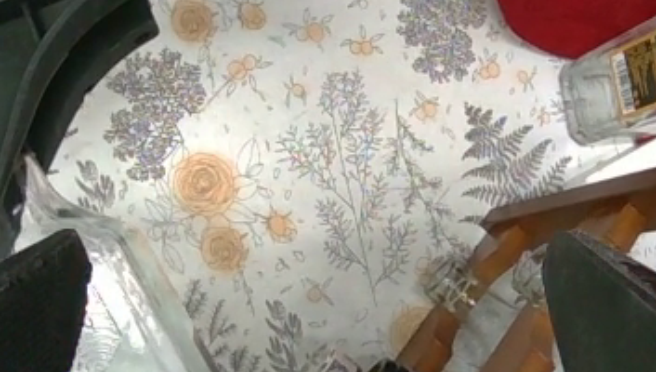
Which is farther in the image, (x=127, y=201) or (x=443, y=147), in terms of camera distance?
(x=443, y=147)

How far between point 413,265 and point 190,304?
14.8cm

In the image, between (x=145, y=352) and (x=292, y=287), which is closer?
(x=145, y=352)

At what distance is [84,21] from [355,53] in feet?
0.934

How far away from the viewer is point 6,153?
0.277 m

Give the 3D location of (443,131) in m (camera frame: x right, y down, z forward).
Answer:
(0.079, -0.038, 0.555)

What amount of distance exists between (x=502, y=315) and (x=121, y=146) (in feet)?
0.863

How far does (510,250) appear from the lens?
20.28 inches

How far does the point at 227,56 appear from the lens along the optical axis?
1.699ft

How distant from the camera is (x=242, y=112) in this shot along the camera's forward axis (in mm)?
515

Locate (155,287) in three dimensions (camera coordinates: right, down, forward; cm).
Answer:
(-5.9, 3.4, 27.6)

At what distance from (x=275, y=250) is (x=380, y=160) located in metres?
0.093

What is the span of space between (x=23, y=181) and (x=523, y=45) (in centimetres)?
39.9

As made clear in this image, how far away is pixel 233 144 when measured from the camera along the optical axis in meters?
0.511

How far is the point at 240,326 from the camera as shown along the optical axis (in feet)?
1.627

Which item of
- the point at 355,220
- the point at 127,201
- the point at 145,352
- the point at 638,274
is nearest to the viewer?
the point at 638,274

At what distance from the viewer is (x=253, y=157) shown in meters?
0.514

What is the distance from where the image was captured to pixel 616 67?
52.2 centimetres

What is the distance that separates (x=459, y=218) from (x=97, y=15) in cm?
32.5

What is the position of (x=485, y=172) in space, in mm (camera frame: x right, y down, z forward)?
(109, -10, 560)

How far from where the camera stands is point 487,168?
0.561 metres

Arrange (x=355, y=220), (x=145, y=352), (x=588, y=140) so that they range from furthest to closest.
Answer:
(x=588, y=140), (x=355, y=220), (x=145, y=352)

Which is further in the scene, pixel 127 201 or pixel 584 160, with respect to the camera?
pixel 584 160
